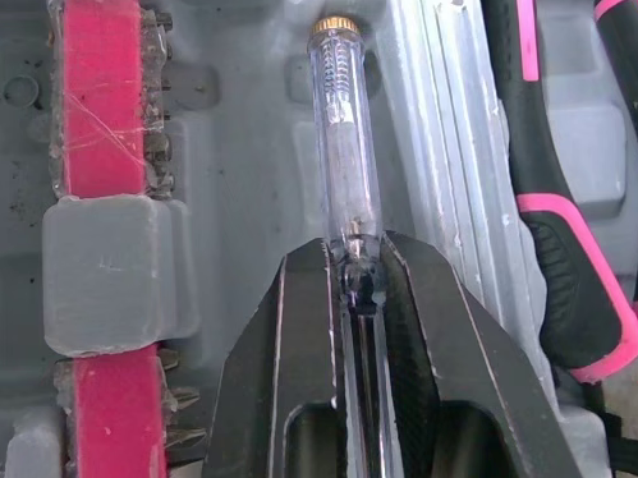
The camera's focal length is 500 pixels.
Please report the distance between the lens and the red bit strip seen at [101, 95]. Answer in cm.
The depth is 9.5 cm.

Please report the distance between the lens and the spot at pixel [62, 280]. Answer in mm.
That's 84 mm.

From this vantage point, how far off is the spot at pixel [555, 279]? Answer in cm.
10.0 cm or so.

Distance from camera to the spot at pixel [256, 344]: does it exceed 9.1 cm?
No.

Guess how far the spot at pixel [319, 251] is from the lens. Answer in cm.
Depth: 8.7 cm.

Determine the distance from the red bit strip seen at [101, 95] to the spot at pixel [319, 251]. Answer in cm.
The distance is about 5.3 cm.

